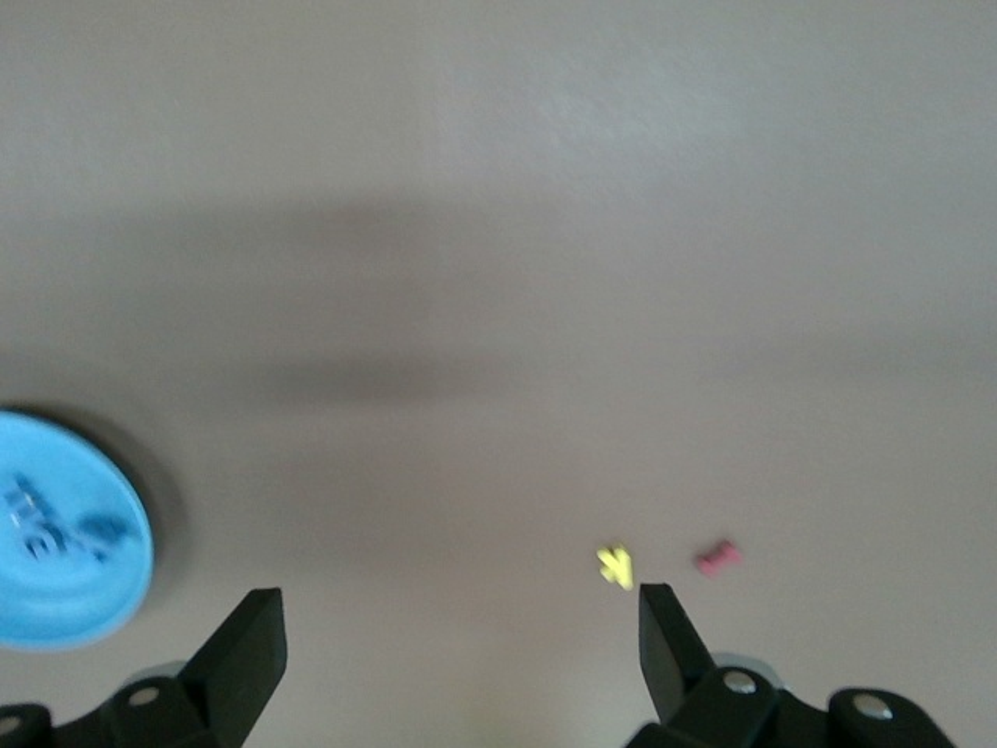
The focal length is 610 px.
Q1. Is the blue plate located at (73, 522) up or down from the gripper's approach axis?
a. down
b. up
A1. a. down

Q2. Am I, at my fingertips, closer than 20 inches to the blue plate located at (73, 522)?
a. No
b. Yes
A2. b. Yes

